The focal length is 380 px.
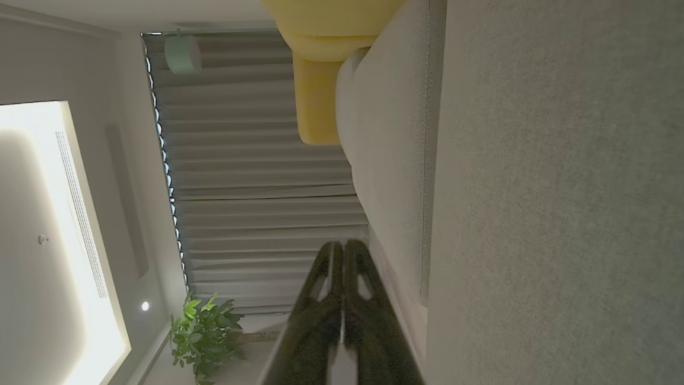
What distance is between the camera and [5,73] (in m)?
2.281

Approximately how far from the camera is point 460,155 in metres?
0.305

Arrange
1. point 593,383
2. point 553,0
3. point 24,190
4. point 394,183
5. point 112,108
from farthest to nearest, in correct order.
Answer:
point 112,108 > point 24,190 > point 394,183 > point 553,0 > point 593,383

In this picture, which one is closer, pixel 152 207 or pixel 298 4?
pixel 298 4

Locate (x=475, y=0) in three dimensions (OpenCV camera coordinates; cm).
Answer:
(9.7, -14.0, 28.3)

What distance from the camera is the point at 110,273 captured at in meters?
3.030

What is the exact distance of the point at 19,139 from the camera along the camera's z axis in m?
2.348

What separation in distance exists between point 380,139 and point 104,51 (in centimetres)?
354.9

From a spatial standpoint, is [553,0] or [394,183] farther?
[394,183]

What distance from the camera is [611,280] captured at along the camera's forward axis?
144 mm

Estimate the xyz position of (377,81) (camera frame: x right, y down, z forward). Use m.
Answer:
(0.080, -0.244, 0.856)

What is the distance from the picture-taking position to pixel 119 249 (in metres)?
3.376

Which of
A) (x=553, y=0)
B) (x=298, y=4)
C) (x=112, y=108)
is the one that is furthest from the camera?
(x=112, y=108)

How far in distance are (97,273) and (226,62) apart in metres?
2.162

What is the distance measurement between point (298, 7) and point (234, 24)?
2.561 meters

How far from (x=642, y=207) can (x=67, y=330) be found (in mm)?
3396

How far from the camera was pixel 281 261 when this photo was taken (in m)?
4.112

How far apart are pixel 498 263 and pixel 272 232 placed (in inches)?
154.16

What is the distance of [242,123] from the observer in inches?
147.38

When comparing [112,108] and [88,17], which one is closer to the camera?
[88,17]

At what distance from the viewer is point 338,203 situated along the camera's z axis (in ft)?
13.033

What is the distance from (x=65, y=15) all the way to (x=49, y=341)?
2.203 m

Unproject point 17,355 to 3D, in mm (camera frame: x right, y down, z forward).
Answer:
(-2017, 1009, 2182)
